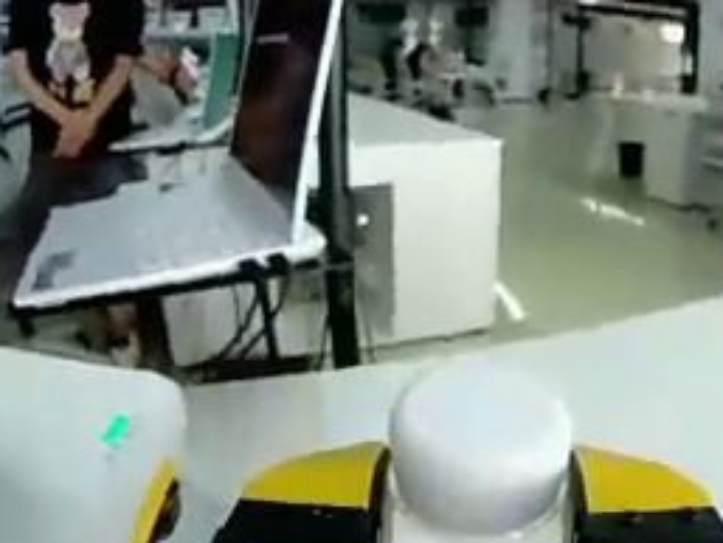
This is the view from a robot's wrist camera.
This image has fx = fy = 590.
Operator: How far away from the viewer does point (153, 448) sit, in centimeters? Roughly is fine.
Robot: Approximately 12cm.
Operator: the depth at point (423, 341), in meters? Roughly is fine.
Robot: Approximately 2.17m.
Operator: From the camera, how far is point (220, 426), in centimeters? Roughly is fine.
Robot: Approximately 50cm.
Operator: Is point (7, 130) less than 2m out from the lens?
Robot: No.
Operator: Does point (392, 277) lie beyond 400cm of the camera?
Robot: No.
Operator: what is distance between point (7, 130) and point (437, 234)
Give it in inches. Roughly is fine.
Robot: Approximately 107in.
